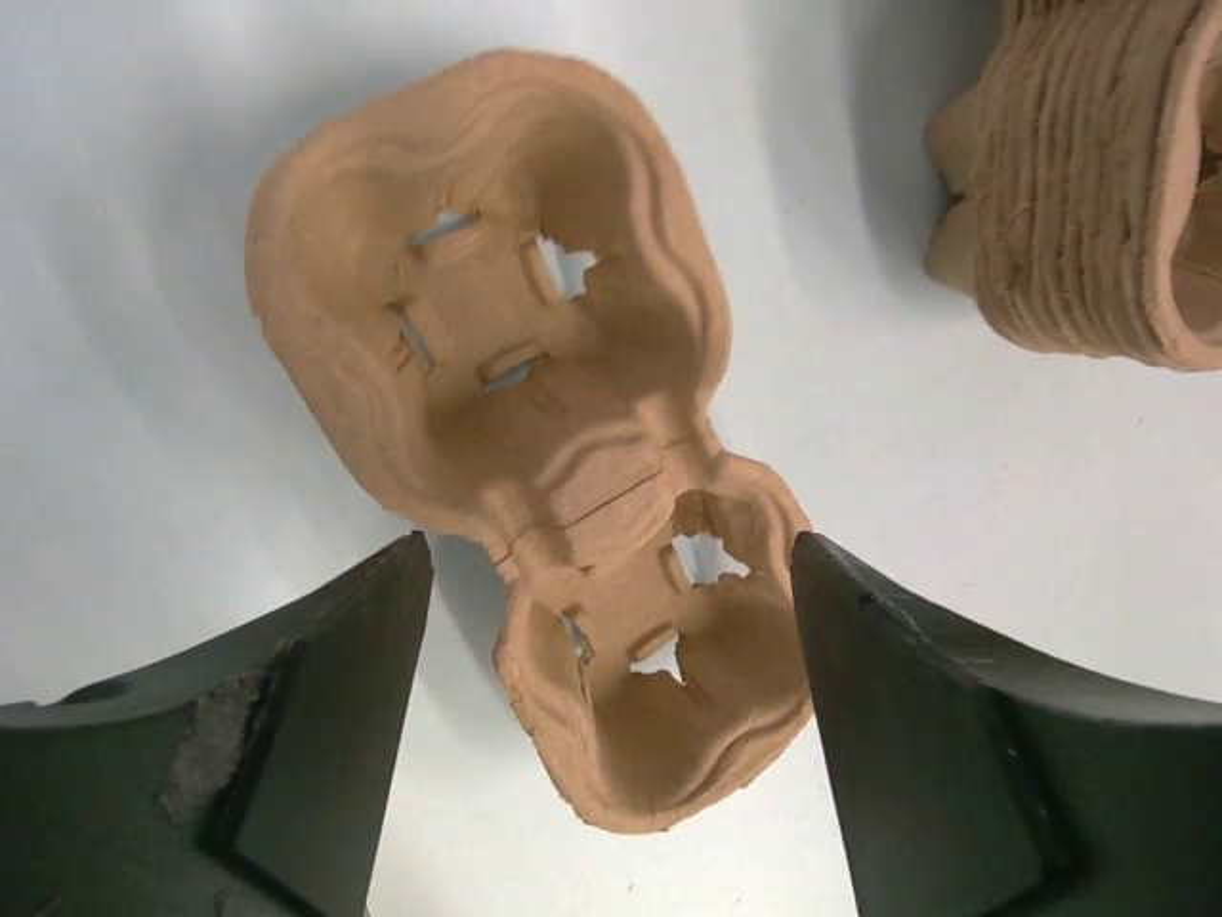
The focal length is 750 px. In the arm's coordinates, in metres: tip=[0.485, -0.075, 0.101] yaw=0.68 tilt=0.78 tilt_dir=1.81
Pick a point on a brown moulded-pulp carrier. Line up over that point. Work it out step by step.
Brown moulded-pulp carrier: at (527, 421)
Where the gripper would land: (543, 504)
Offset right in the image: about 0.002 m
Offset up in the image: about 0.019 m
Image right, in the arm's axes = (cos(yaw), sin(yaw)) = (cos(0.68), sin(0.68)) = (0.778, 0.629)
Image up, in the arm's axes = (-sin(yaw), cos(yaw)) = (-0.629, 0.778)
Move = offset right * image right + offset up * image up = 0.002 * (0.778, 0.629) + 0.019 * (-0.629, 0.778) = (-0.010, 0.016) m
Target = tip + move = (0.485, -0.075) + (-0.010, 0.016) = (0.475, -0.059) m
Length of the move = sqrt((-0.010)^2 + 0.016^2) = 0.019 m
Lined up before moving (within 0.02 m)? 0.019 < 0.02, so yes
